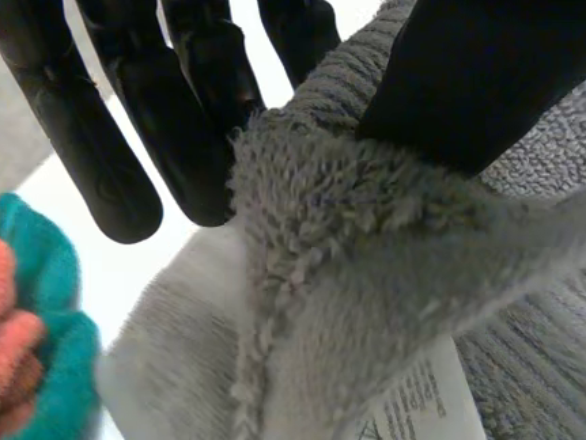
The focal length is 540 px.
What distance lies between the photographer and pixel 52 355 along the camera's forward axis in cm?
25.9

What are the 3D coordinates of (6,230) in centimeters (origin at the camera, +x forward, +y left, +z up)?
(34.4, 19.0, -0.7)

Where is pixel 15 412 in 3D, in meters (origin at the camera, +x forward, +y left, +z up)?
(0.227, 0.122, -0.085)

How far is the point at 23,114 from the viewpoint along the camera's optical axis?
0.572 m

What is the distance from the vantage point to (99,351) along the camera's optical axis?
0.265 metres

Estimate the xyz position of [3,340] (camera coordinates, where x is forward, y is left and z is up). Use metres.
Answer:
(0.228, 0.128, -0.053)

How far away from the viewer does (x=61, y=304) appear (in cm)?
29.6

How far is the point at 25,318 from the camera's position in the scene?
252mm

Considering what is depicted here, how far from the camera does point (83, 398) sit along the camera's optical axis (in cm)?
23.1

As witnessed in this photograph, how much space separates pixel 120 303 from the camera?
0.294 meters

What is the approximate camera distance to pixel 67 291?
1.025ft

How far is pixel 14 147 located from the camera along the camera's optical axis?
0.575 meters
